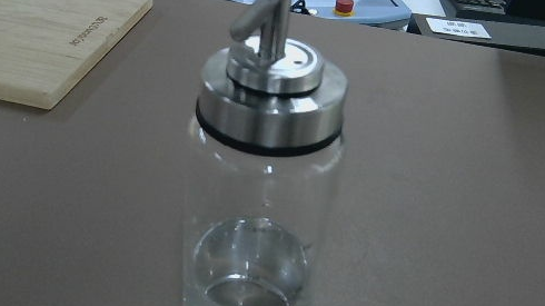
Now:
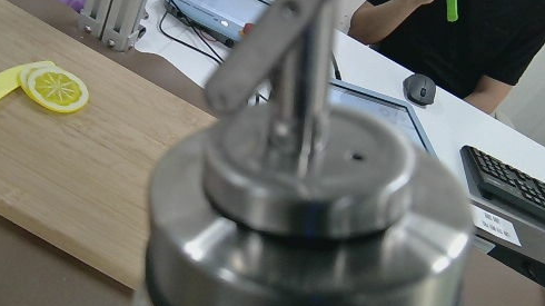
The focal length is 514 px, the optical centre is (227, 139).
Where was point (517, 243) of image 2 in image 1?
[485, 35]
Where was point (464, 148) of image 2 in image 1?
out of view
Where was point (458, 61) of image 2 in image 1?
out of view
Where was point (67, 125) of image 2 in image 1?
out of view
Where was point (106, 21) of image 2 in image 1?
out of view
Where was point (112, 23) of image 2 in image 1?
out of view
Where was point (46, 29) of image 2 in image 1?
out of view
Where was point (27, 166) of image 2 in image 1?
out of view
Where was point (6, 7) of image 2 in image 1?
out of view
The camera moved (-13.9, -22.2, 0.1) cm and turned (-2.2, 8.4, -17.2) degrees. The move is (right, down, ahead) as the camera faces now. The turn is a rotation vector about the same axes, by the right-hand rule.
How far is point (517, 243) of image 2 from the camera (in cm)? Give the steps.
Match in image 1: (485, 35)
Lens distortion: small
Without the rotation = (485, 35) rotated by (2.2, -8.4, 17.2) degrees = (419, 88)
Shift in y = 88 − 243 = -155 px
Pixels from centre = 88 − 139 = -51 px
Depth = (focal length × move down − pixels from centre × move ahead) / shift = (514 × (-22.2) − (-51) × 0.1) / (-155) = (-11410.8 − (-5.1)) / (-155) = -11405.7 / (-155) = 73.6 cm
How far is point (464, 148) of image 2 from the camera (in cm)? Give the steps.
Match in image 1: out of view, so can't triangulate
Depth by eye ≈ 103.5 cm
